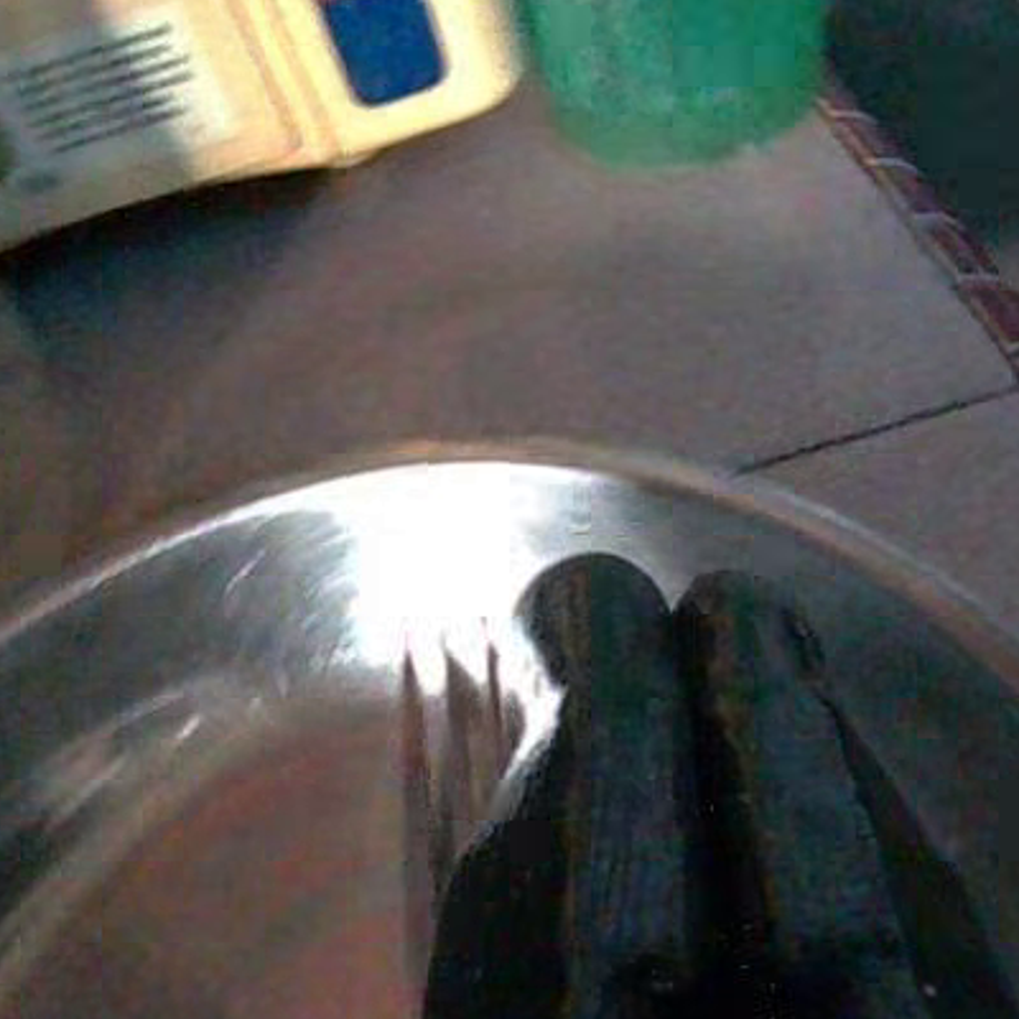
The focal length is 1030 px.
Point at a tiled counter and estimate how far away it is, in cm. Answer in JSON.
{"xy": [617, 294], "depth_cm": 19.6}
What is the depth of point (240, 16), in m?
0.177
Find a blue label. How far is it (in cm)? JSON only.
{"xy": [383, 36], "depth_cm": 18.7}
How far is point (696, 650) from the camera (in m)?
0.086
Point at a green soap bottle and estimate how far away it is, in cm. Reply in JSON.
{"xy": [668, 54], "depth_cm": 19.8}
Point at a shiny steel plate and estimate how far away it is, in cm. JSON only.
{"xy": [159, 803], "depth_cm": 14.7}
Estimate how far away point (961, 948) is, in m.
0.061
